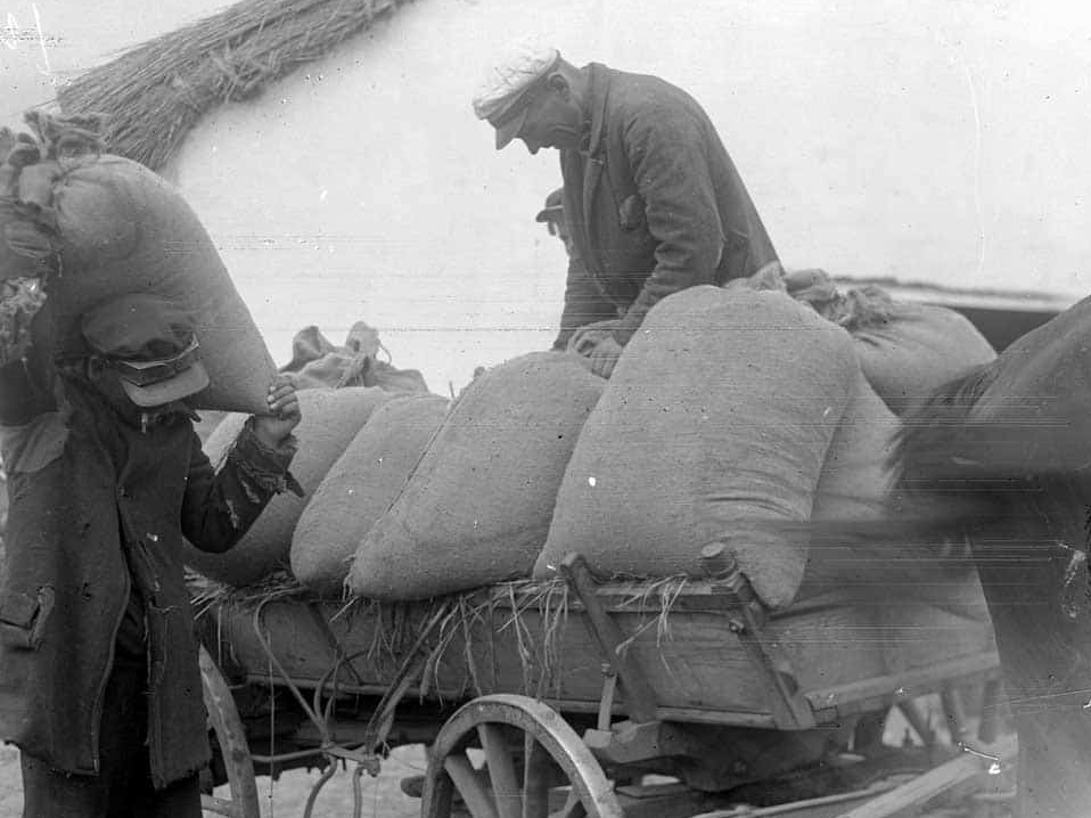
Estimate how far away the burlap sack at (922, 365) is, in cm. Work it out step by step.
Opposite edges: (867, 382), (968, 319)
Physical size ≈ 30.0 cm
Apparent size = √((968 − 867)² + (382 − 319)²) = 119 px
Focal length ≈ 1310 px
Depth = focal length × physical size ÷ apparent size = 1310 × 30.0 ÷ 119 = 330.3 cm
